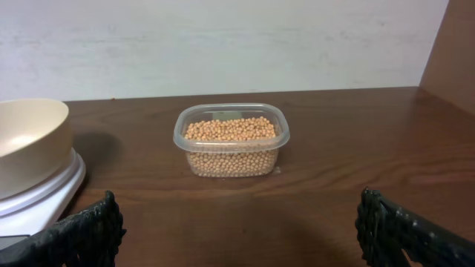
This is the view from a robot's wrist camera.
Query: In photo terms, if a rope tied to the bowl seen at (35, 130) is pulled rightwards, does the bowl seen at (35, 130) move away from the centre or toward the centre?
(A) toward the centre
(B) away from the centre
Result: A
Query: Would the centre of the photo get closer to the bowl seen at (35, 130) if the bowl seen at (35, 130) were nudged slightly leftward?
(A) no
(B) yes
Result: A
